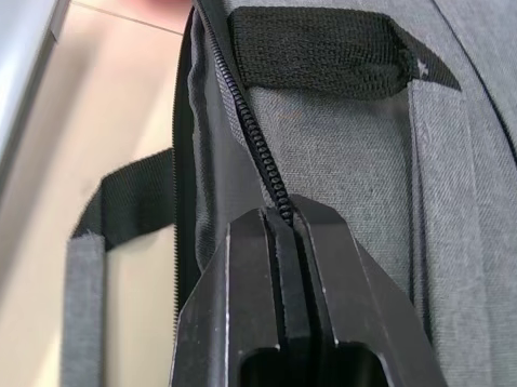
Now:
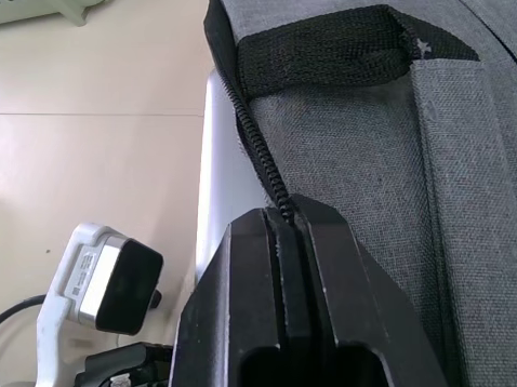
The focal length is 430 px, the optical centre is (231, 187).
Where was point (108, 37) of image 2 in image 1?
out of view
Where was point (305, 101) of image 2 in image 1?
moved
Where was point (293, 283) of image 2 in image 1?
on the gripper
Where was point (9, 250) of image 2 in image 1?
out of view
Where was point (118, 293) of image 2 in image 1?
out of view
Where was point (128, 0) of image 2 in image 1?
out of view
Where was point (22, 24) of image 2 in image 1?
out of view
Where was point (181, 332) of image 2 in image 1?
on the gripper
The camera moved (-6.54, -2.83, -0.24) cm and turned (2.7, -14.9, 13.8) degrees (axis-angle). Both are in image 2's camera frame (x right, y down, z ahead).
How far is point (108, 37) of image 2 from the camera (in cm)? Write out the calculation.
In image 1: out of view, so can't triangulate
Depth by eye ≈ 40.0 cm
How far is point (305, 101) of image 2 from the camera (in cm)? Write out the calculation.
In image 1: it moved, so can't triangulate
Depth by eye ≈ 11.9 cm
